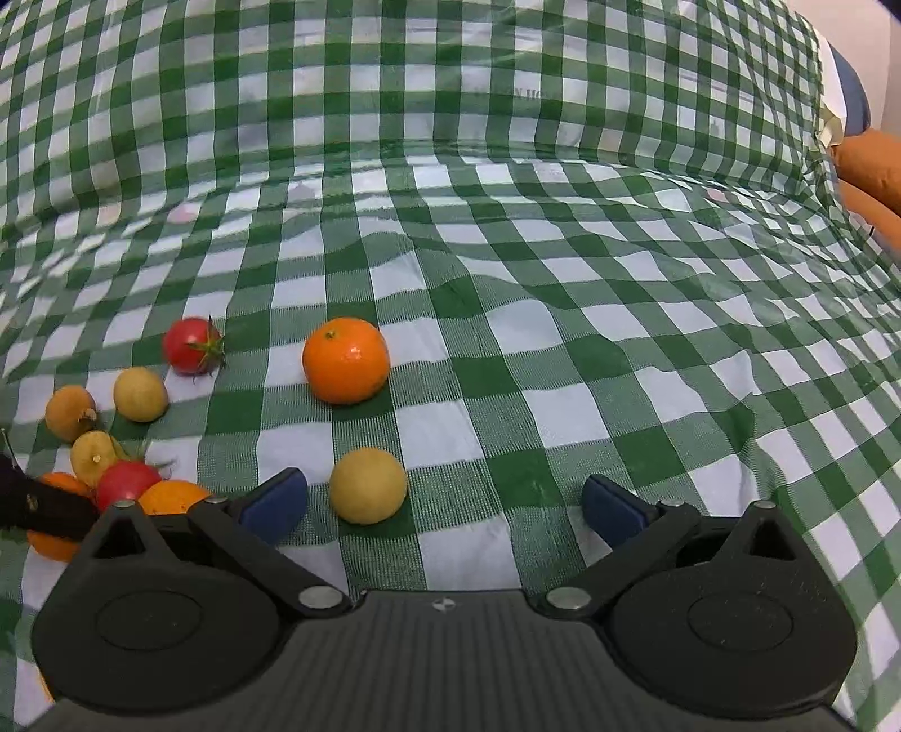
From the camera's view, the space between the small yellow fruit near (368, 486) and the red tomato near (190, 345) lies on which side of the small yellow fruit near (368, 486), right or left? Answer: left
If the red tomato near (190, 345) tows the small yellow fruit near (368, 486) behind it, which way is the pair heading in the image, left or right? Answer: left
